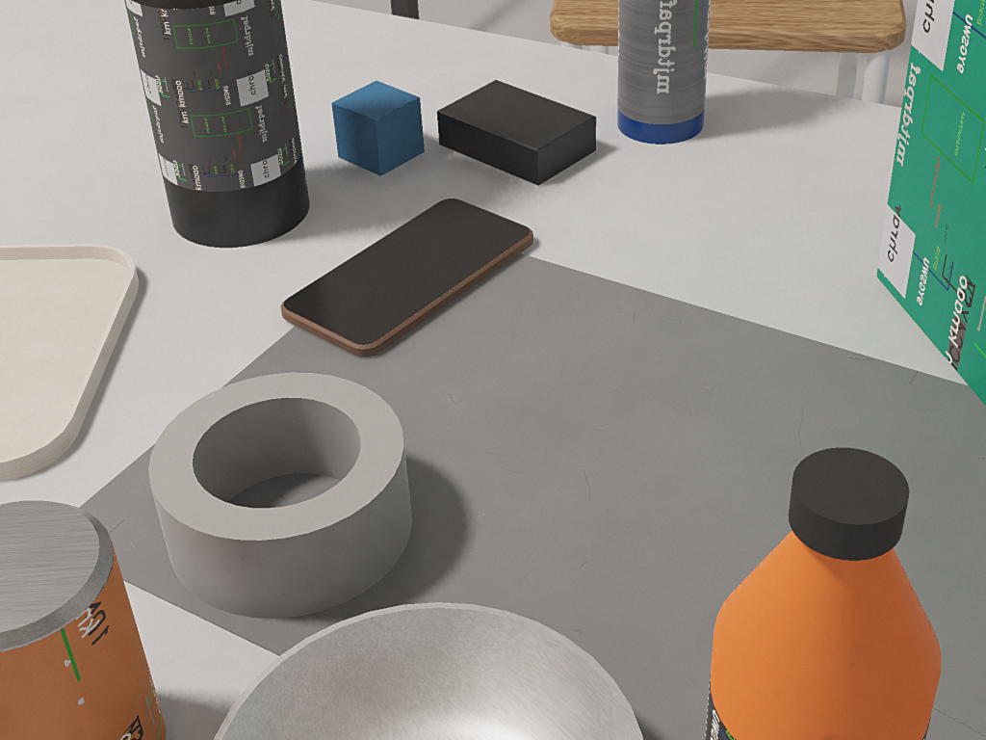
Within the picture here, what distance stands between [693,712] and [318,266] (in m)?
0.388

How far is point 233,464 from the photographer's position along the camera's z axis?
0.668 metres

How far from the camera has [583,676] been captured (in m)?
0.536

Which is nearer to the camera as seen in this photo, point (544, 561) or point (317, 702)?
point (317, 702)

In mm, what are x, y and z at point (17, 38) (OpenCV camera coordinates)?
(-384, -268, 1124)

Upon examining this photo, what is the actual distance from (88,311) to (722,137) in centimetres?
43.1

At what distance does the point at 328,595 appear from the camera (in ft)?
2.008

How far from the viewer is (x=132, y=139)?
3.207ft

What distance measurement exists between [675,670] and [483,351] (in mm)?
240

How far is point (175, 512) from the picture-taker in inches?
23.61

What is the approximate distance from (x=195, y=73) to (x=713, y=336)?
12.83 inches

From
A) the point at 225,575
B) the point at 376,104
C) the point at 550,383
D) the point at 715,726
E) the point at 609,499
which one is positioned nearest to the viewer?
the point at 715,726

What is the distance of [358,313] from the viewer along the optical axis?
781 millimetres

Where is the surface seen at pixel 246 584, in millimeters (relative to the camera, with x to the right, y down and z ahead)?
(-107, 93, 601)

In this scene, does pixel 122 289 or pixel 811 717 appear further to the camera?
pixel 122 289

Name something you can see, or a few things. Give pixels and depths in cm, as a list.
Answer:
- box (517, 131): 90.6 cm
- bottle (828, 619): 37.3 cm

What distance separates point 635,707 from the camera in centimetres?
56.6

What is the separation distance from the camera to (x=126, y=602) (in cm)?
51.3
